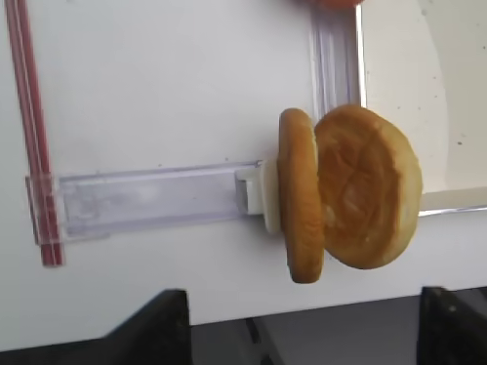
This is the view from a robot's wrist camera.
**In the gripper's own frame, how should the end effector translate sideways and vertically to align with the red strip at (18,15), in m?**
Move 0.151 meters left and 0.074 meters up.

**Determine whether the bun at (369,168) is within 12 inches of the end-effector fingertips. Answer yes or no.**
yes

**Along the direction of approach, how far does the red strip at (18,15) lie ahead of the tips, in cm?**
17.7 centimeters along the approach axis.

